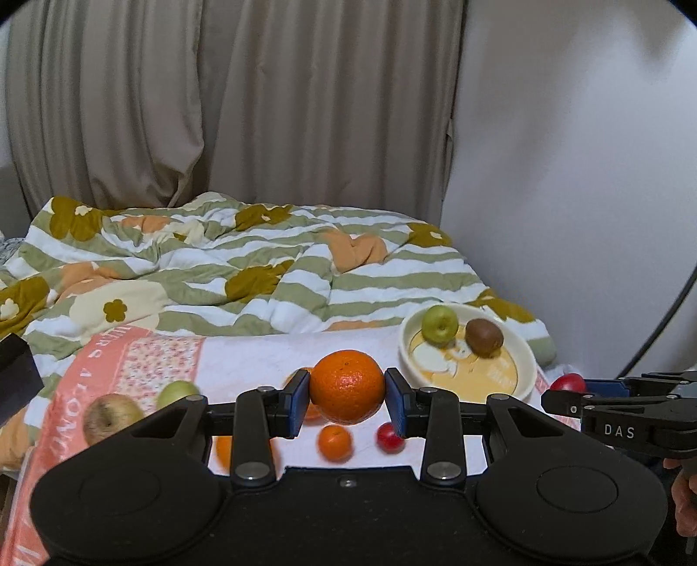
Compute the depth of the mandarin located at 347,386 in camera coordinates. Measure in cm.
~13.6 cm
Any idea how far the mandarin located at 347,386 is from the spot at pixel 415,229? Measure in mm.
~1166 mm
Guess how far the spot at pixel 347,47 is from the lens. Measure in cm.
~104.6 cm
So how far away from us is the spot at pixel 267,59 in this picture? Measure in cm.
~103.3 cm
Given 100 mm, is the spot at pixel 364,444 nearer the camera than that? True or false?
False
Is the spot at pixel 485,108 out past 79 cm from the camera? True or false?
True
